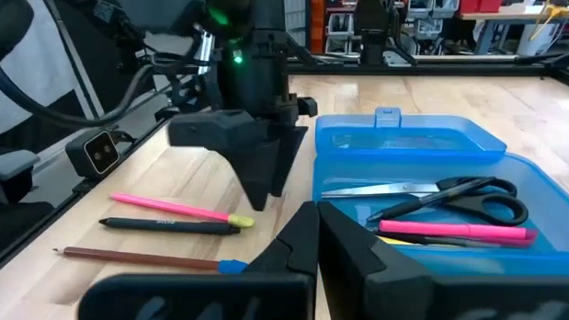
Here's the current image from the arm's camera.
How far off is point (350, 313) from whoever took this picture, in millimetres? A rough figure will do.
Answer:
66 mm
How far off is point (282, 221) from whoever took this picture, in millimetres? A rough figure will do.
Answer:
293 mm
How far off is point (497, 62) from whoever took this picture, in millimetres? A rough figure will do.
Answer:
648 mm
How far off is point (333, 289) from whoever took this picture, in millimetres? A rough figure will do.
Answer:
80 mm
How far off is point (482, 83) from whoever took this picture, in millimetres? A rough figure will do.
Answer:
588 mm
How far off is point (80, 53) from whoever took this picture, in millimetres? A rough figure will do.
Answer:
2130 mm
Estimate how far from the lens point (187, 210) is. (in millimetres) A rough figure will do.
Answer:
305 mm
